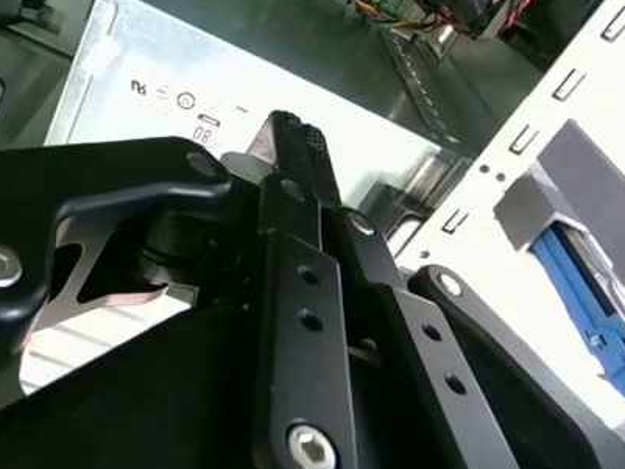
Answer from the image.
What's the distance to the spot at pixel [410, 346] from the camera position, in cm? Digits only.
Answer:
9
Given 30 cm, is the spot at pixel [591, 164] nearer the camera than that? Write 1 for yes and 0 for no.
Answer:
0
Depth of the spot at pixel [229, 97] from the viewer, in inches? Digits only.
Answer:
8
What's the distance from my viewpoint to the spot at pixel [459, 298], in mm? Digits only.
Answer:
114
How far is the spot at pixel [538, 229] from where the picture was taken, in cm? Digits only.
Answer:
40
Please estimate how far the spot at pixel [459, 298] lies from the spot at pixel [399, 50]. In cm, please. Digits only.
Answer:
23
